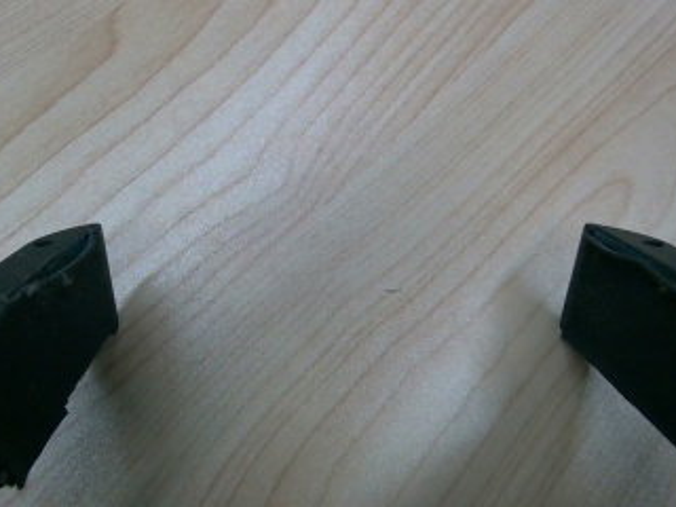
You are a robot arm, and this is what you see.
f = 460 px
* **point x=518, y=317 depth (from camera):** 100 millimeters
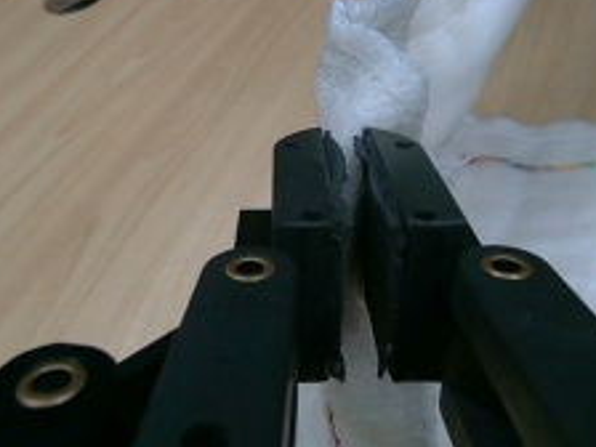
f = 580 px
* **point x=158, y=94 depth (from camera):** 340 millimeters
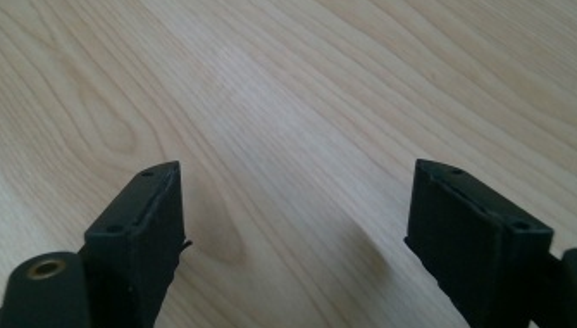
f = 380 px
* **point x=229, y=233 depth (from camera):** 113 millimeters
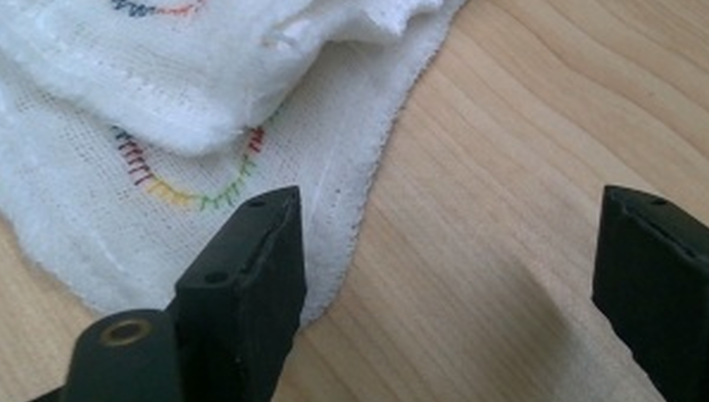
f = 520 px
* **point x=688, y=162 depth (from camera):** 128 millimeters
